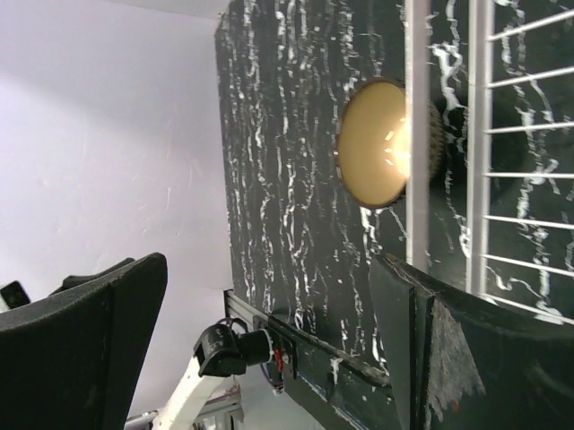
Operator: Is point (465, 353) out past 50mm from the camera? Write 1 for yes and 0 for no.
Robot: 1
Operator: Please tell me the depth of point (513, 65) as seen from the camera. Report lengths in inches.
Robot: The camera is 9.8in from point (513, 65).
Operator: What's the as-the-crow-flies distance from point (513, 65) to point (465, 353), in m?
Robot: Looks like 0.255m.
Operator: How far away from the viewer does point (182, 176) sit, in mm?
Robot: Its depth is about 918mm.
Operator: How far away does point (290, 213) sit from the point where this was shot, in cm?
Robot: Looks like 59.3cm.
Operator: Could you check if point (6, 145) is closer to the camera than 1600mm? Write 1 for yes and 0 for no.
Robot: 1
